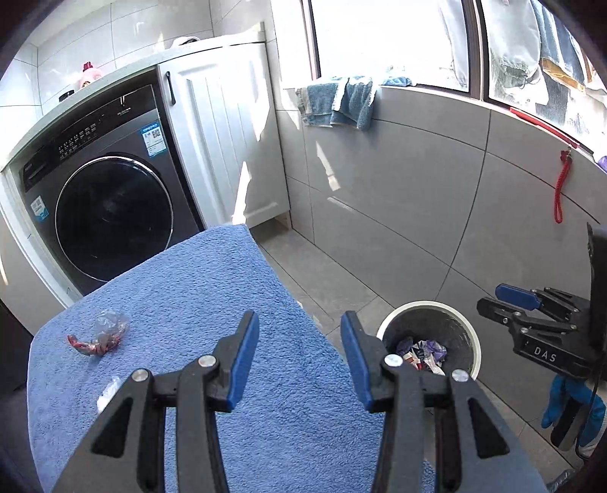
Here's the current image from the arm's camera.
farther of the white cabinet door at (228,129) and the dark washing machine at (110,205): The white cabinet door.
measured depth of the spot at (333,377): 20 cm.
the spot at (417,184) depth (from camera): 48 cm.
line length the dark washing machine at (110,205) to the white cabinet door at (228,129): 50 cm.
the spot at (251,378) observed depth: 21 cm.
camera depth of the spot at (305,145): 77 cm.
